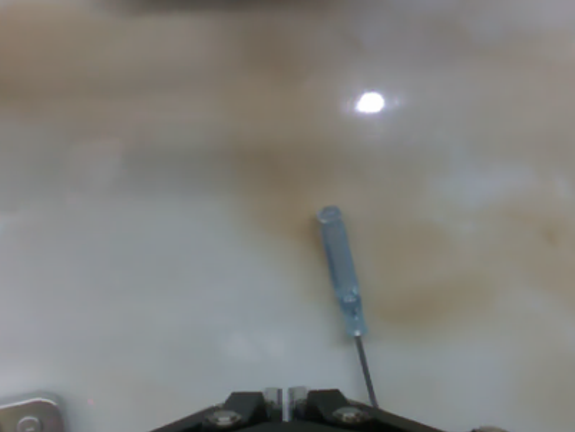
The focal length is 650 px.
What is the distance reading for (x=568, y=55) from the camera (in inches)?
11.23

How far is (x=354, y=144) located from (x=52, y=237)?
0.12 m

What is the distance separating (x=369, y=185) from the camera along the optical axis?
0.27m

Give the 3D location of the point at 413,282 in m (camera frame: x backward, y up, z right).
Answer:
(-0.283, -0.029, 0.055)

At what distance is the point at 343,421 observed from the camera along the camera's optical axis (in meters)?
0.13

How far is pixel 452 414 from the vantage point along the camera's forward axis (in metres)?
0.29

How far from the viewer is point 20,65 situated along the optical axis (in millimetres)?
237

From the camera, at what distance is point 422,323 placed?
28.6 cm

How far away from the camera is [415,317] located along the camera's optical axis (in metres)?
0.28

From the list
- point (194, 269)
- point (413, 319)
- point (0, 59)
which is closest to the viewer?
point (0, 59)

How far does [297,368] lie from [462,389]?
0.260 feet

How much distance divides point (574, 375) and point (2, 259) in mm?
258

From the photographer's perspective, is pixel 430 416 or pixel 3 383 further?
pixel 430 416

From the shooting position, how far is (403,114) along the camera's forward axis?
0.27m

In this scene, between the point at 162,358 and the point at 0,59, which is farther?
the point at 162,358

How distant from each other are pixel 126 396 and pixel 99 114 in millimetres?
112

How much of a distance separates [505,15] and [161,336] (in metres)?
0.20

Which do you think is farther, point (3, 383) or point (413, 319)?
point (413, 319)

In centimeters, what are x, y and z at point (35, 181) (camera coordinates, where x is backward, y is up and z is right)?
(-24.3, 1.3, -9.4)

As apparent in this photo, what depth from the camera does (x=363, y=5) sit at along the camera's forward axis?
0.26 metres

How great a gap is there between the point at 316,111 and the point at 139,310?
10.7 cm

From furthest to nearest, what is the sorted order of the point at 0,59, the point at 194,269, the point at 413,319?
the point at 413,319 > the point at 194,269 > the point at 0,59

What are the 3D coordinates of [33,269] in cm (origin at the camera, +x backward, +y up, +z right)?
(-24.7, -2.0, -9.6)
